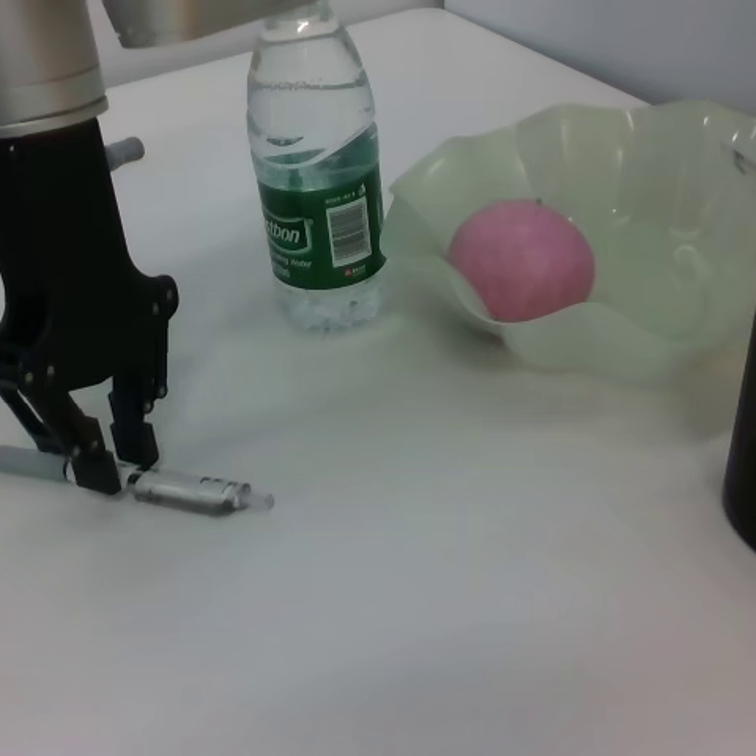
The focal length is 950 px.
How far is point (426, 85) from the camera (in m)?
0.739
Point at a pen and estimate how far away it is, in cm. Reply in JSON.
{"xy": [189, 496], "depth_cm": 39.3}
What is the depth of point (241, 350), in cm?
48.5
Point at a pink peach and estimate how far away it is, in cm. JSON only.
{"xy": [522, 260], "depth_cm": 42.2}
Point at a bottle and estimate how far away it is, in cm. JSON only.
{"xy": [314, 175], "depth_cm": 43.1}
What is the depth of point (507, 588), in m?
0.341
